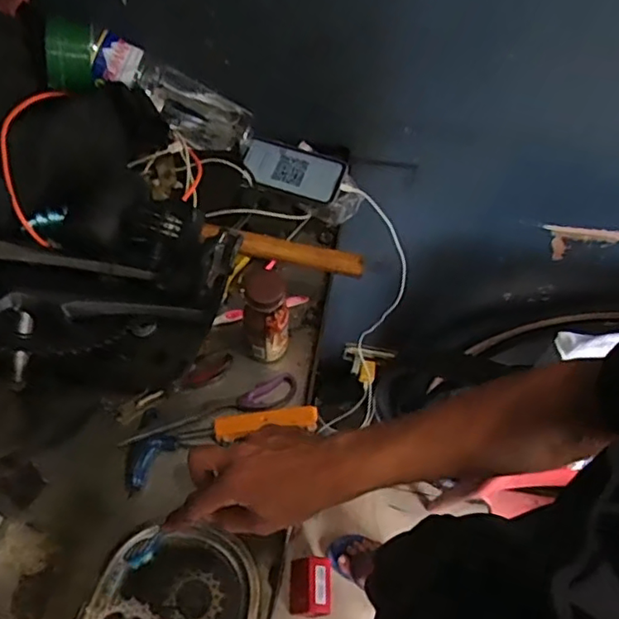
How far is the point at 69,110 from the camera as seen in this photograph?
0.716 meters

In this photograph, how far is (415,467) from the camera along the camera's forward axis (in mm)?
483

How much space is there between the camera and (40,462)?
0.620 metres

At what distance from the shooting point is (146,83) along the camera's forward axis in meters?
0.746

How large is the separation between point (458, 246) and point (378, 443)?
0.556m

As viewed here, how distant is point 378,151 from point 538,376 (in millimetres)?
501

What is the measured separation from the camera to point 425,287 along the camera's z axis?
1.093m

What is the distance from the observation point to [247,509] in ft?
1.634

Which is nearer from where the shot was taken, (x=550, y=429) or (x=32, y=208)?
(x=550, y=429)

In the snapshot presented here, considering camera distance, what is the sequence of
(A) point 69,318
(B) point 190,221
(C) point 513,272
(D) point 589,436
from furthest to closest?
(C) point 513,272, (B) point 190,221, (A) point 69,318, (D) point 589,436

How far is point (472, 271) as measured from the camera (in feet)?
3.371

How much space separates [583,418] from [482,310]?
0.691 m

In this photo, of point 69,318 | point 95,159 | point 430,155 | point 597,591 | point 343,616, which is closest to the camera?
point 597,591

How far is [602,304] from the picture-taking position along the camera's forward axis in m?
1.036

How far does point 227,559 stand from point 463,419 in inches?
10.68

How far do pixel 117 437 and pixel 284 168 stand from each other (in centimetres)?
41.7

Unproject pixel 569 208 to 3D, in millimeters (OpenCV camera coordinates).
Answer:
(393, -152, 881)

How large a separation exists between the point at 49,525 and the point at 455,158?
0.683 metres

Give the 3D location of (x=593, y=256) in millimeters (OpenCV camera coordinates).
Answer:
(460, -86, 946)

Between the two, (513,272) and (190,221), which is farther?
(513,272)

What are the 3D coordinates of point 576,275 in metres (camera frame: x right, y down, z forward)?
(0.453, -0.058, 0.993)

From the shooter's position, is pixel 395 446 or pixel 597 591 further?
pixel 395 446

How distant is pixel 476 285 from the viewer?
106.5cm
